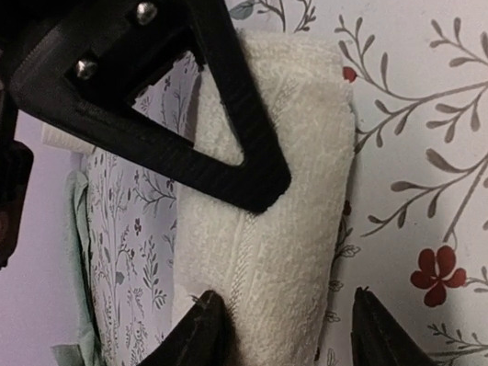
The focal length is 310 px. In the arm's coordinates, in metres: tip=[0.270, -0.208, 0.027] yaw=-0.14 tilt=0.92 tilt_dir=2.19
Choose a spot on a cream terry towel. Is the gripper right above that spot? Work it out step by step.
Cream terry towel: at (266, 261)
Spot straight below the gripper: (288, 305)
Error right in the image ≈ 0.002 m
Error up in the image ≈ 0.017 m
Image right, in the arm's axes = (cos(yaw), sin(yaw)) = (cos(-0.14), sin(-0.14)) = (0.990, -0.140)
Image up, in the arm's axes = (-sin(yaw), cos(yaw)) = (0.140, 0.990)
Move = error right × image right + error up × image up = 0.002 × (0.990, -0.140) + 0.017 × (0.140, 0.990) = (0.004, 0.017) m
New position = tip + move = (0.270, -0.208) + (0.004, 0.017) = (0.274, -0.191) m
Length of the move = √(0.004² + 0.017²) = 0.017 m
Lined up (within 0.02 m)? 0.017 < 0.02, so yes
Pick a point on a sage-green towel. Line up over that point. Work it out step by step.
Sage-green towel: at (81, 358)
Spot straight below the gripper: (288, 305)
Error right in the image ≈ -0.390 m
Error up in the image ≈ -0.206 m
Image right, in the arm's axes = (cos(yaw), sin(yaw)) = (cos(-0.14), sin(-0.14)) = (0.990, -0.140)
Image up, in the arm's axes = (-sin(yaw), cos(yaw)) = (0.140, 0.990)
Move = error right × image right + error up × image up = -0.390 × (0.990, -0.140) + (-0.206) × (0.140, 0.990) = (-0.415, -0.149) m
New position = tip + move = (0.270, -0.208) + (-0.415, -0.149) = (-0.145, -0.357) m
Length of the move = √((-0.415)² + (-0.149)²) = 0.441 m
Lined up already (within 0.02 m)? 0.441 ≥ 0.02, so no
